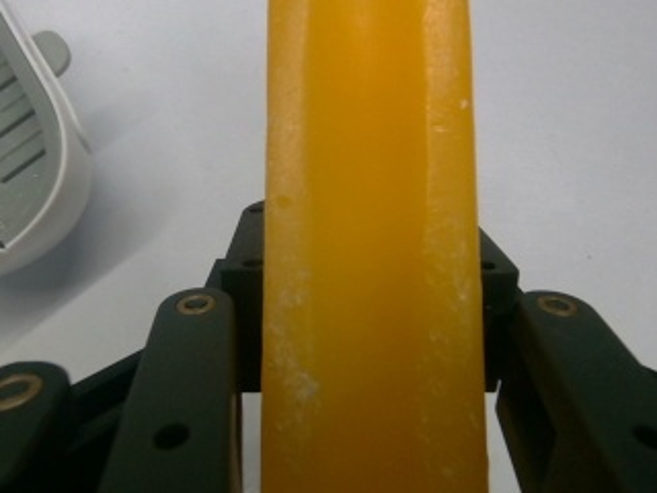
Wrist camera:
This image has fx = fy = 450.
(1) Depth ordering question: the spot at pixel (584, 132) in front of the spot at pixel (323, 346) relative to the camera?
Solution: Nope.
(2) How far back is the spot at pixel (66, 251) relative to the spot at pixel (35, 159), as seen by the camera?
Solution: 31 mm.
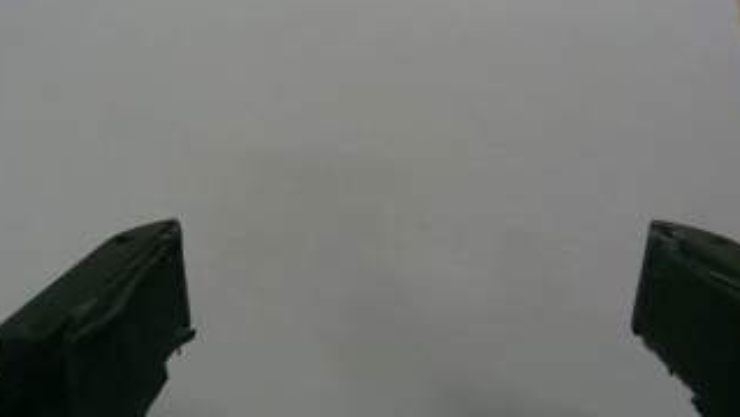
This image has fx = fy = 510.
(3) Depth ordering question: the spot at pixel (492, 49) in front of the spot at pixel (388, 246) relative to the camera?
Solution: Nope.
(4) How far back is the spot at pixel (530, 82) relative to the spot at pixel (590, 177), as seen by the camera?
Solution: 29 mm.
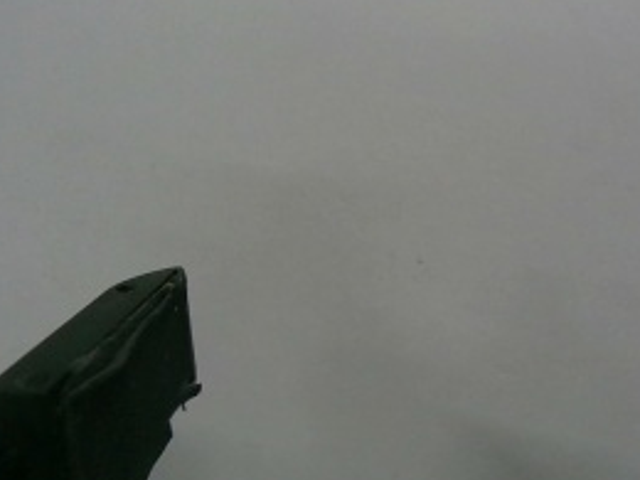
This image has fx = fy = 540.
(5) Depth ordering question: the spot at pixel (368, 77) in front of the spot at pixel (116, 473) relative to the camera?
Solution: Nope.
